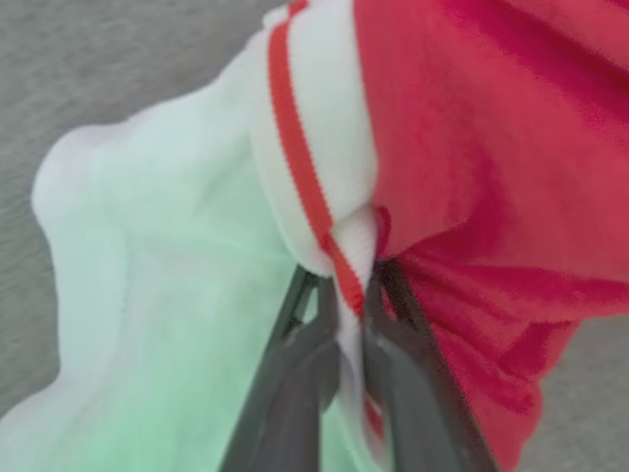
distance from camera to point (607, 388)? Give it in centimeters.
Answer: 11 cm
the camera and point (65, 228) less than 5 cm apart? True or false?
Answer: false
What's the camera's distance to point (125, 107)? Give it in centimeters.
Answer: 11 cm
Work out how far point (607, 388) is from point (432, 206). Give it in centimeters.
Answer: 6 cm
Quick sanity check: point (409, 57) more than 4 cm out from the camera? True or false?
Answer: true
Point (432, 206) is how far from the camera? Give it in centimeters.
Answer: 8 cm
Would you say point (315, 74) lies more than 5 cm from where the camera is? True or false?
Answer: true
From where this photo was taken, how far away is point (531, 310)? Give it in centimeters.
Answer: 10 cm
